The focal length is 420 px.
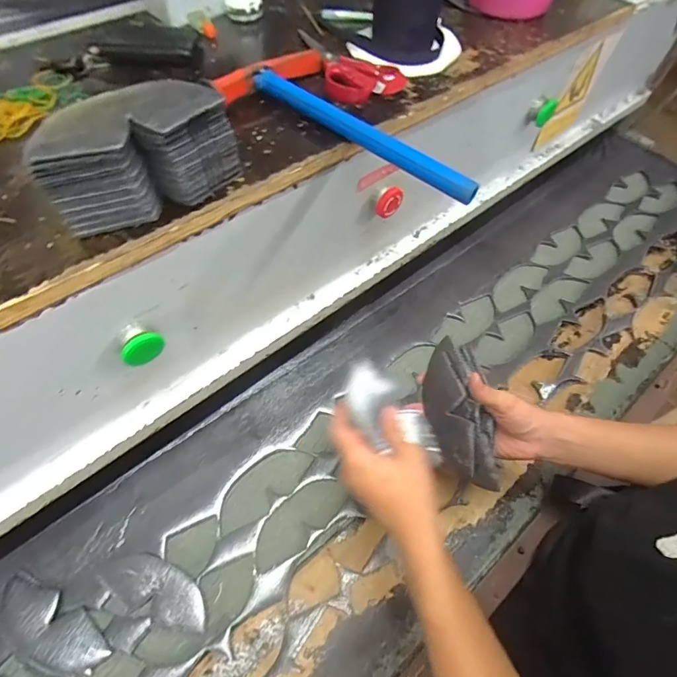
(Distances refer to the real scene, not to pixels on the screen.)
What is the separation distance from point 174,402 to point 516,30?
64.0 cm

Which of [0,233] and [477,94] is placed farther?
[477,94]

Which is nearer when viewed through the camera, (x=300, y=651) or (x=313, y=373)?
(x=300, y=651)

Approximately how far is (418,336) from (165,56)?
49.6 cm

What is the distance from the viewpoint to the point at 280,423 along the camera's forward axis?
580mm

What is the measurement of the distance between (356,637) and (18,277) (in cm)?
48.3

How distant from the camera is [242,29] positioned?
571 millimetres

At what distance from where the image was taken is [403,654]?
1.505 feet

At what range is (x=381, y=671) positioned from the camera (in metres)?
0.451

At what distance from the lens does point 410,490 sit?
38.0 centimetres

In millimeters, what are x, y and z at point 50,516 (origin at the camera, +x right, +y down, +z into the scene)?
(-349, 216, 506)

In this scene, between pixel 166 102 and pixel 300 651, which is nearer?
pixel 166 102

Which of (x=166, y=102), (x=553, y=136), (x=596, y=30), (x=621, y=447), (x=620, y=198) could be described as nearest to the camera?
(x=166, y=102)

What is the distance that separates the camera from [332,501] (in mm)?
535

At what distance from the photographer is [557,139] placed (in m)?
0.762

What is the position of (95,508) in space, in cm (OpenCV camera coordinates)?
(-30.0, 21.0, 51.5)

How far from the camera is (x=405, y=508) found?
375mm

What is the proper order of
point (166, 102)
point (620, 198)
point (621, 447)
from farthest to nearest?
point (620, 198), point (621, 447), point (166, 102)

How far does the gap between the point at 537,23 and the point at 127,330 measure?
2.124 ft

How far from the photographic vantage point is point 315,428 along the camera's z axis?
58.1 centimetres

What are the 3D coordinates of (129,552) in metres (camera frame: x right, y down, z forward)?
(-0.245, 0.251, 0.489)

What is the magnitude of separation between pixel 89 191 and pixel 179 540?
40.1cm

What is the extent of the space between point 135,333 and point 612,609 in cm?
43.1
